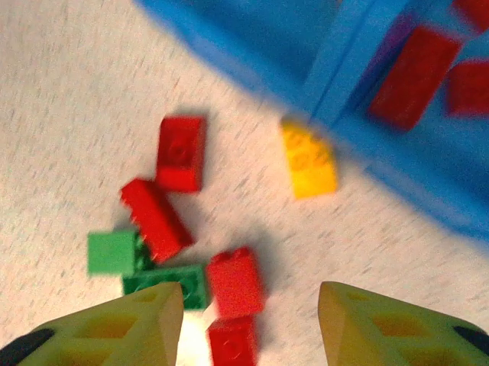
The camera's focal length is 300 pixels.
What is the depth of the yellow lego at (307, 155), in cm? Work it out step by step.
Real span ≈ 3.3 cm
Endpoints: (285, 160), (332, 151)
Span in the image = √((332 − 285)² + (160 − 151)²) = 48 px
Distance = focal length × real span / span in the image = 300 × 3.3 / 48 = 20.6 cm
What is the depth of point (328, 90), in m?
0.16
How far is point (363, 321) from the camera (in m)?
0.07
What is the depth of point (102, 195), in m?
0.26
